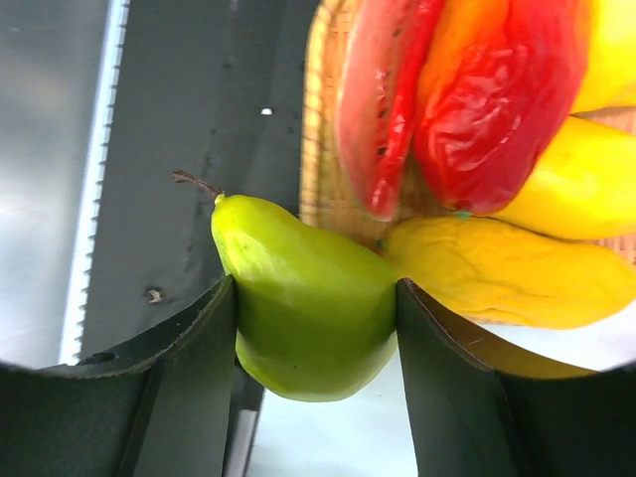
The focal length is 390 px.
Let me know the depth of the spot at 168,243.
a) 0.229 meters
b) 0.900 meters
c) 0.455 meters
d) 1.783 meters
a) 0.229 meters
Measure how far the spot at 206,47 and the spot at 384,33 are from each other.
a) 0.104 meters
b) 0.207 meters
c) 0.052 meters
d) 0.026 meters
a) 0.104 meters
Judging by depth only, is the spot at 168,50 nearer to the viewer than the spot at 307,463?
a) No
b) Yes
b) Yes
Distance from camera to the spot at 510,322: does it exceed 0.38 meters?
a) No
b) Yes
a) No
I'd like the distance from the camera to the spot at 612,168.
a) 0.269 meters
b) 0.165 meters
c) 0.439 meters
b) 0.165 meters
